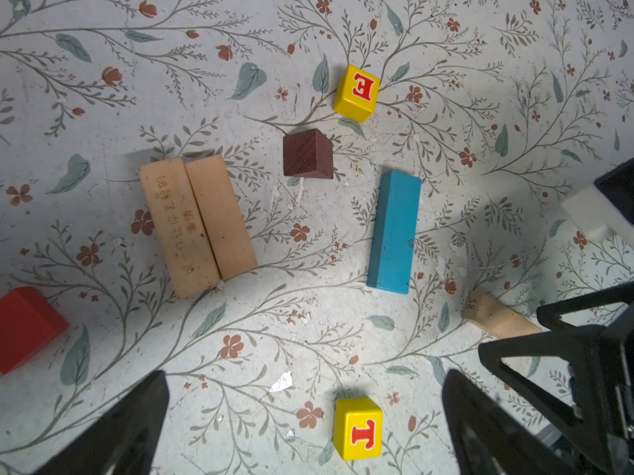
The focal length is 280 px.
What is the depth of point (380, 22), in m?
0.252
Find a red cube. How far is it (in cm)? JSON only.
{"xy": [20, 324], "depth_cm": 14.7}
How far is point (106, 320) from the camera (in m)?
0.171
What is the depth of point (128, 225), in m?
0.179
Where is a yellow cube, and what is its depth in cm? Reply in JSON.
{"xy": [358, 414], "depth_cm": 19.1}
